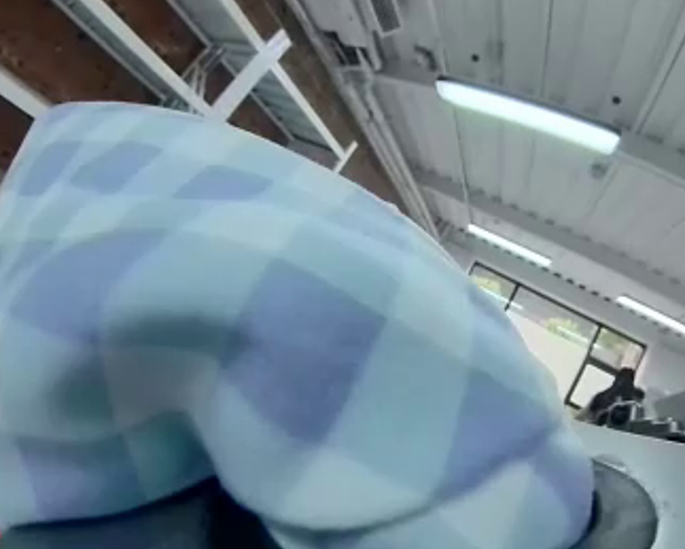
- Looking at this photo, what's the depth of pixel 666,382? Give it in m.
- about 3.51 metres
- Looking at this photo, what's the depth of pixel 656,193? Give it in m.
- about 1.78 metres
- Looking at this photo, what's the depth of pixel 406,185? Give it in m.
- about 4.12 metres
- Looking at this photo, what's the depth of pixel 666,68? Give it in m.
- about 0.94 metres
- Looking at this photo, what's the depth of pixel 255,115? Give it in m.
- about 2.33 metres
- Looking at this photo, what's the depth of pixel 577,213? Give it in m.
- about 2.82 metres
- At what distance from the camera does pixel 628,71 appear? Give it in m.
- about 1.15 metres
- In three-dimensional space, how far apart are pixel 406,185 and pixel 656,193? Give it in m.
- about 2.95 metres
